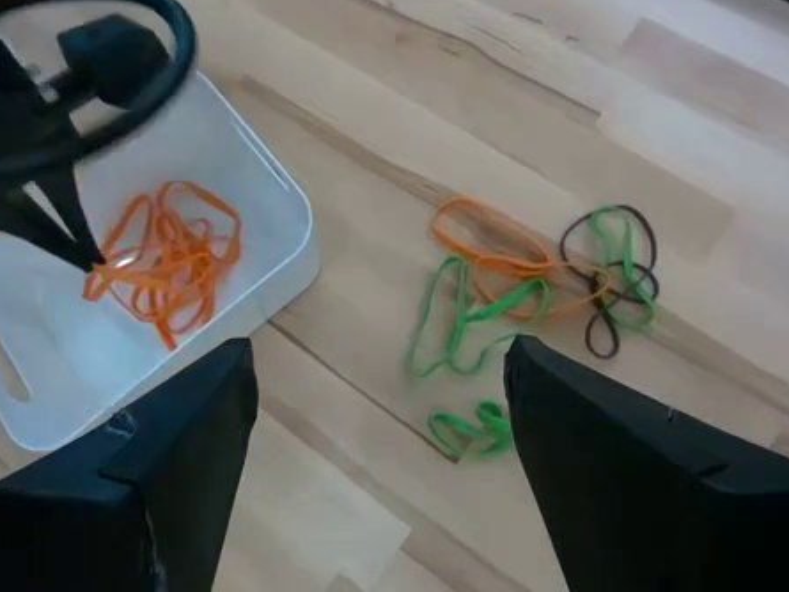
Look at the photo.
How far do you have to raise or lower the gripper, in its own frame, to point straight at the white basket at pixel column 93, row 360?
13.2 centimetres down
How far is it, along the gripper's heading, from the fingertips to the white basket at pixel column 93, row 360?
23.7 centimetres
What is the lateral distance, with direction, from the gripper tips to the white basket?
17.1 centimetres to the left
